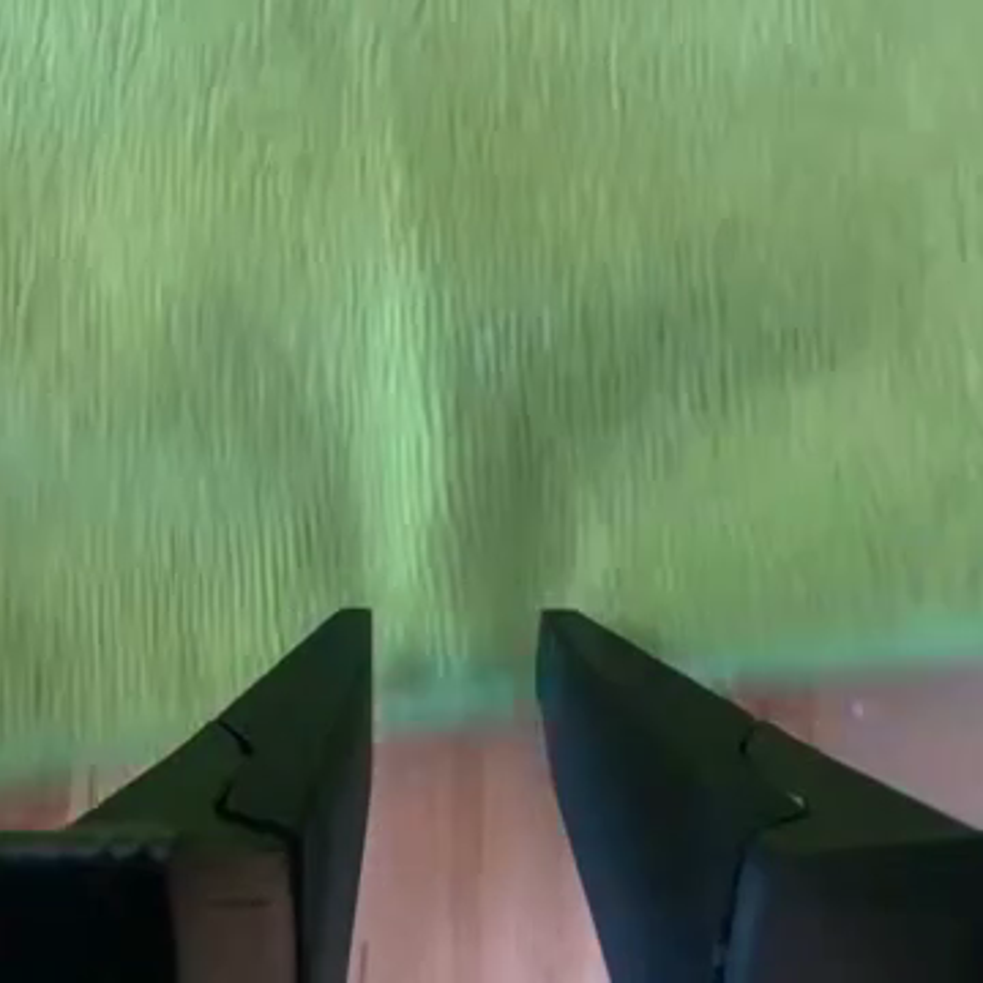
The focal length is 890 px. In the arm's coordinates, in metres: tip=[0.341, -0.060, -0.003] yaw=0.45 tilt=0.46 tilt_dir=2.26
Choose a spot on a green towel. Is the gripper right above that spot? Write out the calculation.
Green towel: at (238, 315)
Spot straight below the gripper: (471, 650)
Offset right in the picture ≈ -0.031 m
Offset up in the picture ≈ 0.045 m
Picture right, in the arm's axes = (cos(yaw), sin(yaw)) = (cos(0.45), sin(0.45)) = (0.900, 0.435)
Picture up, in the arm's axes = (-sin(yaw), cos(yaw)) = (-0.435, 0.900)
Move = offset right * picture right + offset up * picture up = -0.031 * (0.900, 0.435) + 0.045 * (-0.435, 0.900) = (-0.047, 0.027) m
Goal = tip + move = (0.341, -0.060) + (-0.047, 0.027) = (0.294, -0.033) m
Distance to move = sqrt((-0.047)^2 + 0.027^2) = 0.054 m
Lined up (within 0.02 m)? 0.054 >= 0.02, so no
